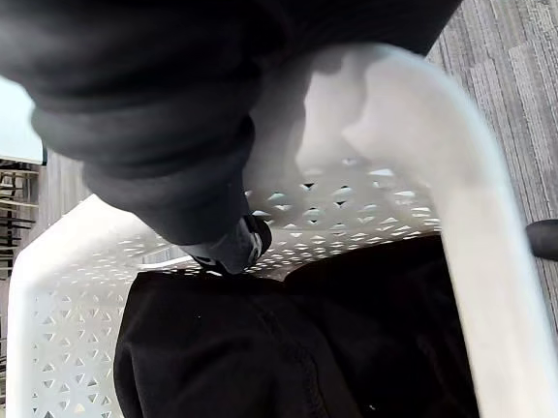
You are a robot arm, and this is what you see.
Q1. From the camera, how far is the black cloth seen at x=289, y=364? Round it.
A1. 5 in

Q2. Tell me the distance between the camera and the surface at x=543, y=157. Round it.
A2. 21 in

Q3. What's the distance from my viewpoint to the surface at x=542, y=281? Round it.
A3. 21 in

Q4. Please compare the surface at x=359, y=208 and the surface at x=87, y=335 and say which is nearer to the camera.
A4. the surface at x=359, y=208

